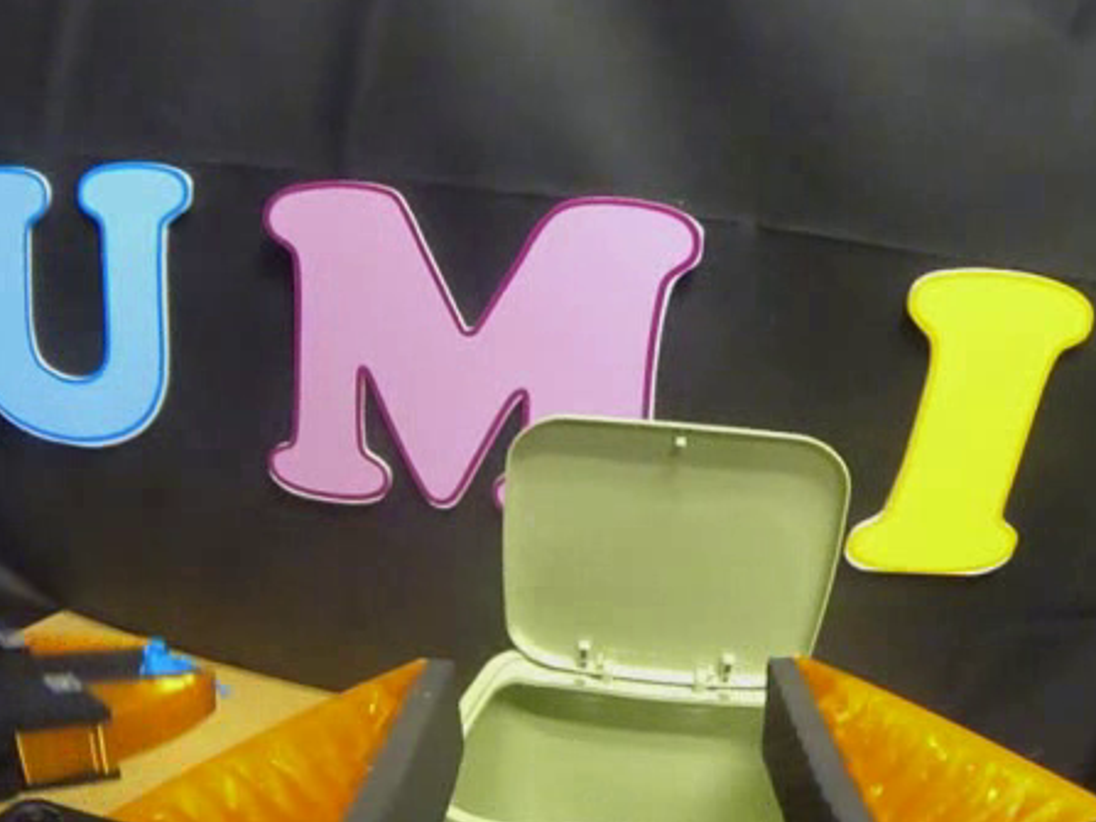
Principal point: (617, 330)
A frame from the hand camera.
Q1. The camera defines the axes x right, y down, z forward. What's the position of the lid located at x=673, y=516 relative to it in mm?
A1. 31, 114, 431

